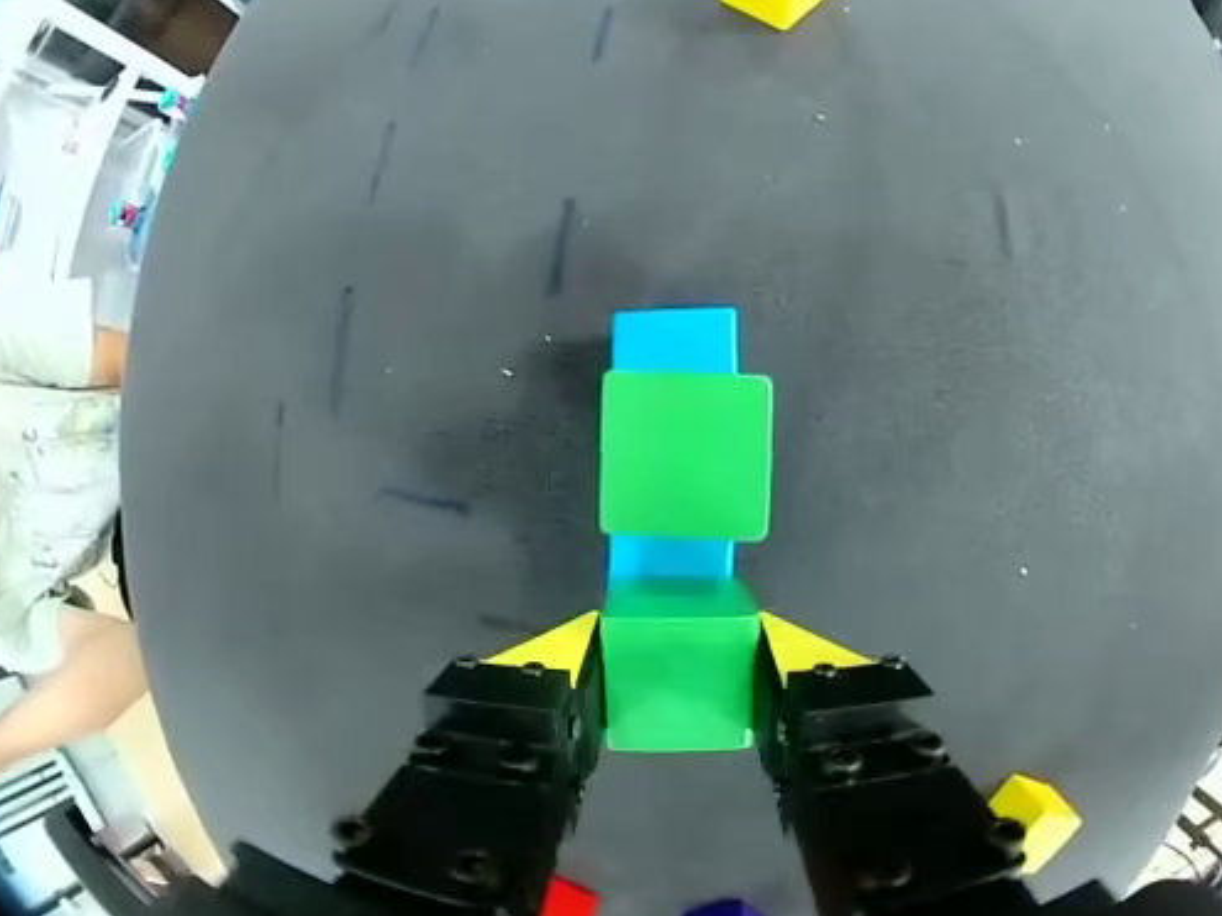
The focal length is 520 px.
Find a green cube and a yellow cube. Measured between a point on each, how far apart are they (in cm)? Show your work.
Green cube: at (685, 438), depth ≈ 9.0 cm
Yellow cube: at (1025, 801), depth ≈ 12.3 cm
Difference across the image ≈ 19.2 cm
Depth difference = 12.3 - 9.0 = 3.3 cm
Total distance = √(difference across the image² + depth difference²) = √(19.2² + 3.3²) = 19.5 cm
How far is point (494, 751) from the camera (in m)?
0.061
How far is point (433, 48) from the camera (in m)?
0.160
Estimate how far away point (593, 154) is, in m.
0.153
